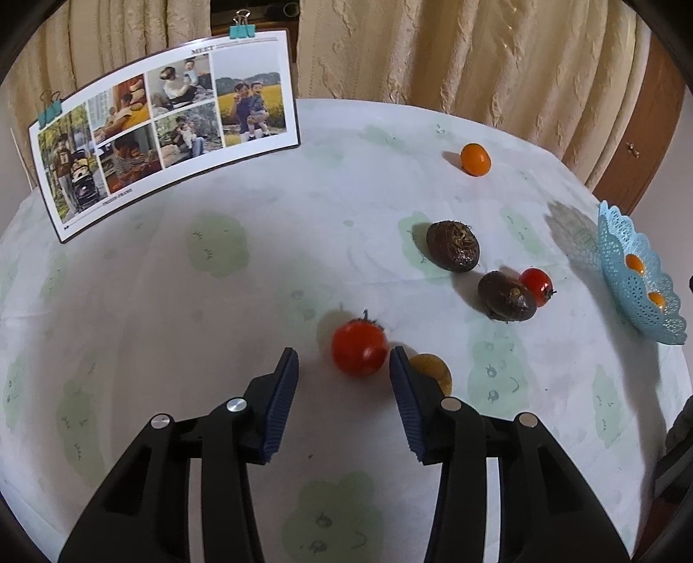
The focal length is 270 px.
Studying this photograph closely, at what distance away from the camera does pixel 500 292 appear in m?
0.139

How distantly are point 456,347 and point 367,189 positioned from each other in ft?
0.493

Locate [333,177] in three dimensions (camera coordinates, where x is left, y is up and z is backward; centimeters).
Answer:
(0.9, 9.8, -22.7)

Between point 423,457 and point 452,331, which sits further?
point 452,331

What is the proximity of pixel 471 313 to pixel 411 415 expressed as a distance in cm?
9.9

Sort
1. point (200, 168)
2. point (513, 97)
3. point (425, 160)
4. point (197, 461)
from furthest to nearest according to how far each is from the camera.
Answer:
point (513, 97) > point (425, 160) > point (200, 168) > point (197, 461)

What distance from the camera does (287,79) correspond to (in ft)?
0.688

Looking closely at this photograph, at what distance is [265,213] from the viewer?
0.626 ft

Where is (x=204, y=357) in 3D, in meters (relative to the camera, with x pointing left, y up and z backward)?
(0.073, -0.038, -0.123)

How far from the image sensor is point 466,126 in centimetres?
34.8

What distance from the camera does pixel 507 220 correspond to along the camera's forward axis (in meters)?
0.224

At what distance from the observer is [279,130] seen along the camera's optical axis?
240 millimetres

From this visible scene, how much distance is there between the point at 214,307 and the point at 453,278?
154 millimetres

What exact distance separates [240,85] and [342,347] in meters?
0.255

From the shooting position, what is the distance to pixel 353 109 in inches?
12.11

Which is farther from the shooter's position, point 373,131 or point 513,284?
point 373,131

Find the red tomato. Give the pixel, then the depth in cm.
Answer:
[359,347], 11.5 cm

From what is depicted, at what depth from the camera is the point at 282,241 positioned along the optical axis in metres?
0.175
